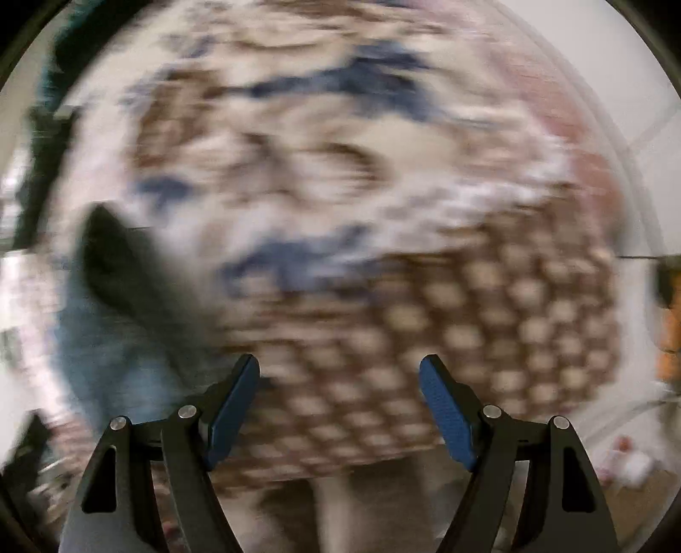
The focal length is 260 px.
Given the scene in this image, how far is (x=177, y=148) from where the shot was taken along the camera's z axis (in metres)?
0.22

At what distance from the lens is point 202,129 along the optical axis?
21.1 cm

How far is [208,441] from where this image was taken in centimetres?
6.1

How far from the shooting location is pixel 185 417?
0.217 feet

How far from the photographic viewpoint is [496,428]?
6.0 centimetres

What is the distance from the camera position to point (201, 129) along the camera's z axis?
0.694 feet

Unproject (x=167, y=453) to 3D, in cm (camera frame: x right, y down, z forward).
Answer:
(-4.6, 4.5, 4.9)

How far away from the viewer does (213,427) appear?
64 millimetres

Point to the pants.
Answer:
(111,340)

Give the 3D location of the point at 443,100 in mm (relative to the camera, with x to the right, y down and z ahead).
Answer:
(97, -175, 182)

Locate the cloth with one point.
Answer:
(468,319)

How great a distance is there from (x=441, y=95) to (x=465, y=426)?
0.847 feet

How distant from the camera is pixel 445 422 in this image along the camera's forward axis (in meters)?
0.08
